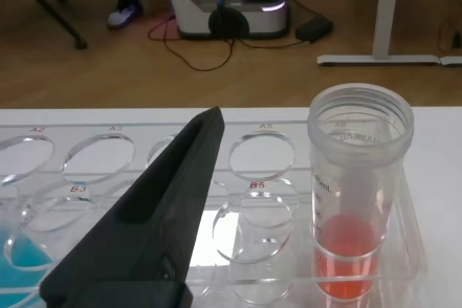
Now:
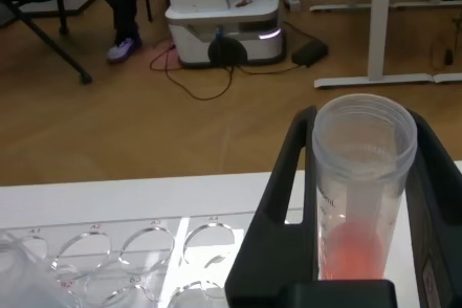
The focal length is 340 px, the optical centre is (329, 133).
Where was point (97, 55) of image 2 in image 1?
[95, 21]
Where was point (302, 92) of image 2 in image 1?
[304, 68]
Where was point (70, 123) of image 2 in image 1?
[63, 87]
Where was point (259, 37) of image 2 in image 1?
[262, 9]
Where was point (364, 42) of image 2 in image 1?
[370, 21]
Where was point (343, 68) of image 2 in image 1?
[347, 46]
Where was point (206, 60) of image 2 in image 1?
[207, 31]
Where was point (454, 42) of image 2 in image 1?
out of view
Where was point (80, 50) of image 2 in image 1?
[76, 16]
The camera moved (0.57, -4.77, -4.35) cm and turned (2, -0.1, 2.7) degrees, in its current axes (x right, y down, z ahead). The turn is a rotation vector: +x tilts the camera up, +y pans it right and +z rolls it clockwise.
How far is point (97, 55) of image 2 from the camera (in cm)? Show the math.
In image 1: (95, 21)
Lens distortion: small
With the camera's turn undone = (95, 21) rotated by (-2, 0.1, -2.7) degrees = (94, 45)
Shift in y = 45 - 55 = -10 px
Pixels from centre = 45 - 133 = -88 px
Depth = (focal length * move down - pixels from centre * move ahead) / shift = (340 * (-4.77) - (-88) * (-4.35)) / (-10) = (-1621.8 - 382.8) / (-10) = -2004.6 / (-10) = 200.5 cm
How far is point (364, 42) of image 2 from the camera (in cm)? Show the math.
In image 1: (370, 21)
Lens distortion: small
With the camera's turn undone = (370, 21) rotated by (-2, 0.1, -2.7) degrees = (365, 32)
Shift in y = 32 - 42 = -10 px
Pixels from centre = 32 - 133 = -101 px
Depth = (focal length * move down - pixels from centre * move ahead) / shift = (340 * (-4.77) - (-101) * (-4.35)) / (-10) = (-1621.8 - 439.35) / (-10) = -2061.15 / (-10) = 206.1 cm
